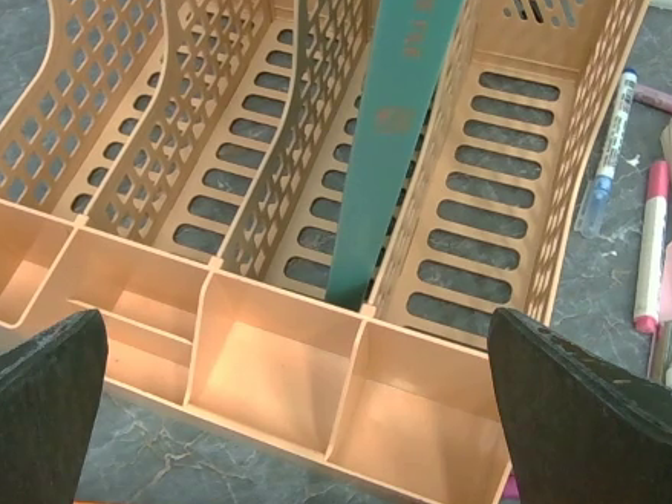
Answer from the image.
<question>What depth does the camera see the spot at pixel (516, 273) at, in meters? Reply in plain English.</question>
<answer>The distance from the camera to the spot at pixel (516, 273) is 0.416 m.</answer>
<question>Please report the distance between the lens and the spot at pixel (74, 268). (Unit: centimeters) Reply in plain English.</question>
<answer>In this image, the depth of the spot at pixel (74, 268) is roughly 34.9 cm.</answer>
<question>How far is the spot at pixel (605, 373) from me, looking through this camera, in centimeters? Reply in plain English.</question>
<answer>The spot at pixel (605, 373) appears at a camera distance of 10.5 cm.</answer>
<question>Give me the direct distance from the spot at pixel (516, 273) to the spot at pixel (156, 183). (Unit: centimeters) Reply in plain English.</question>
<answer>The 3D distance between the spot at pixel (516, 273) and the spot at pixel (156, 183) comes to 23.4 cm.</answer>
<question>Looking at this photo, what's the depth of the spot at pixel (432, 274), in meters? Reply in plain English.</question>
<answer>In this image, the depth of the spot at pixel (432, 274) is roughly 0.419 m.</answer>
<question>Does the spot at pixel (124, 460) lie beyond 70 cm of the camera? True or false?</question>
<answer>False</answer>
